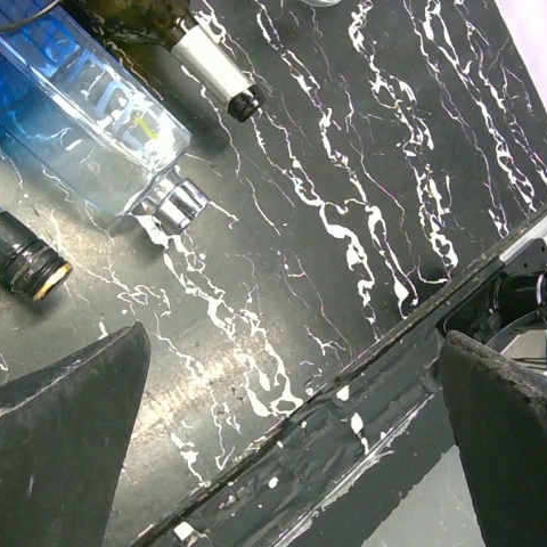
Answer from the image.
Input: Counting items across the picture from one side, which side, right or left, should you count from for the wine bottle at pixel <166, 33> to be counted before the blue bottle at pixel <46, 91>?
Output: Right
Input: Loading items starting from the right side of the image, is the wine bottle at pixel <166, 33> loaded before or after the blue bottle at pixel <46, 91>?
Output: Before
